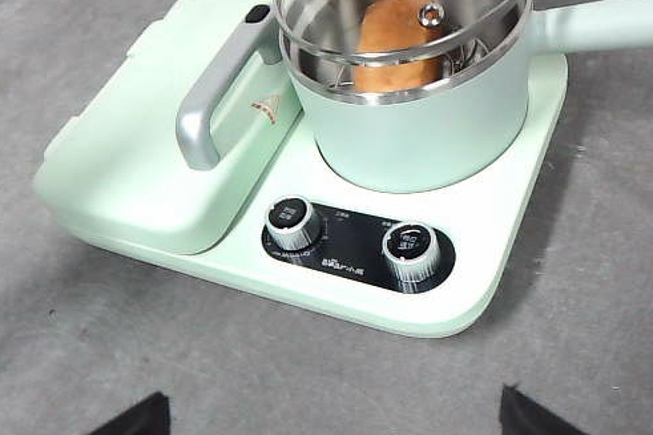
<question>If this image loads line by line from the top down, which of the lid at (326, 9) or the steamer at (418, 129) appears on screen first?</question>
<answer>the lid</answer>
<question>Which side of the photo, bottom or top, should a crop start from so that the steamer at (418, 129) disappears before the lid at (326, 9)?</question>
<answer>bottom</answer>
